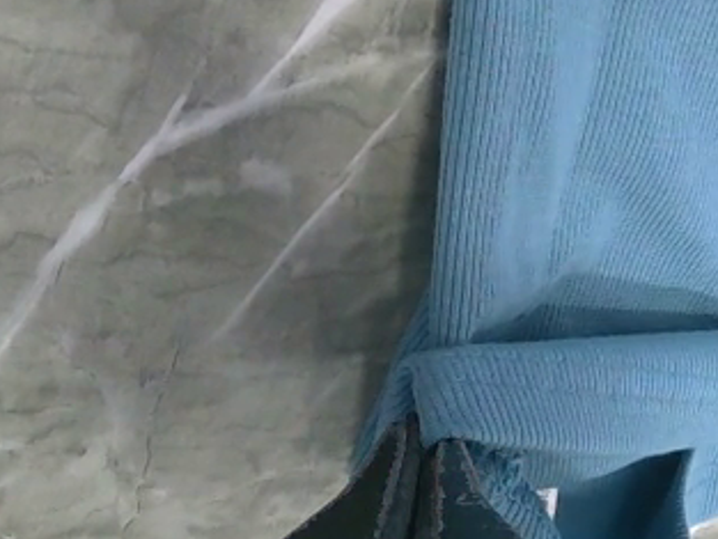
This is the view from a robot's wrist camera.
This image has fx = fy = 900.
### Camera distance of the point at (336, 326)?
16.6 centimetres

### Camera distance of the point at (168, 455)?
16.7 centimetres

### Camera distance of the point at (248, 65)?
13.4 centimetres

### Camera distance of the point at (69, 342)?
14.8 centimetres

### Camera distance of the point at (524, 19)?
14.2 centimetres

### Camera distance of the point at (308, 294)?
16.0 centimetres

